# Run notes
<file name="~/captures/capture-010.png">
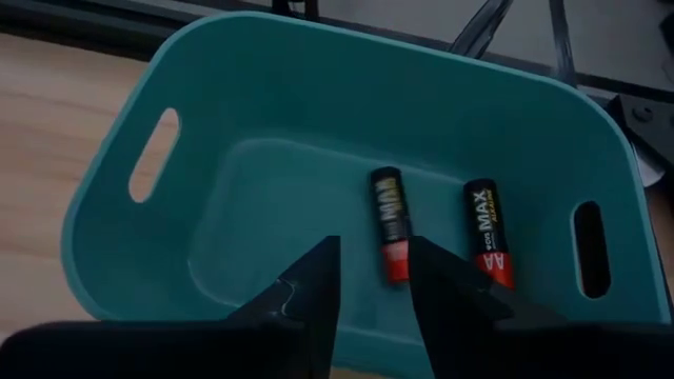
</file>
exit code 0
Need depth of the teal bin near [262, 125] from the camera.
Around 16.1cm
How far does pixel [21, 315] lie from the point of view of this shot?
Around 12.7cm
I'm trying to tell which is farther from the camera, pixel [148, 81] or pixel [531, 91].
Pixel [531, 91]
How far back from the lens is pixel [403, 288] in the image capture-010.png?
Around 14.5cm
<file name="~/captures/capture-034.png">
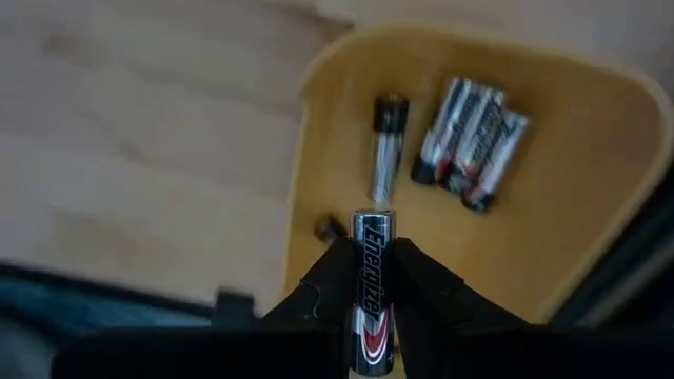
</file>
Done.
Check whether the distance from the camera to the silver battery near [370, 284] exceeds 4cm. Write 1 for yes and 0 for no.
1
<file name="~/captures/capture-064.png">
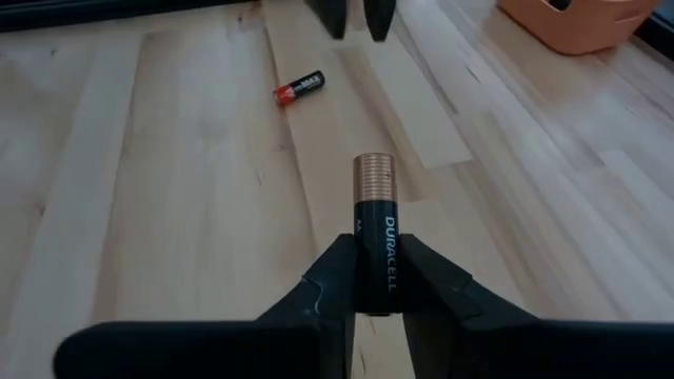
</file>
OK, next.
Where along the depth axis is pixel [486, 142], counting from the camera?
Around 27.7cm
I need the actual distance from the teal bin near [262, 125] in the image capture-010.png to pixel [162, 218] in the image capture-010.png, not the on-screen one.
Around 6.4cm
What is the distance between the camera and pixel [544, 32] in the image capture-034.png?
Around 13.0cm
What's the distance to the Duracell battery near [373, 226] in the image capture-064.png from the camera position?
Around 9.9cm
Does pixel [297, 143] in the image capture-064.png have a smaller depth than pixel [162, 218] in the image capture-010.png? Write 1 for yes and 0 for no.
0
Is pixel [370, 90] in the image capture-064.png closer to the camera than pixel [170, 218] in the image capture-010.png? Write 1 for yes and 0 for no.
0
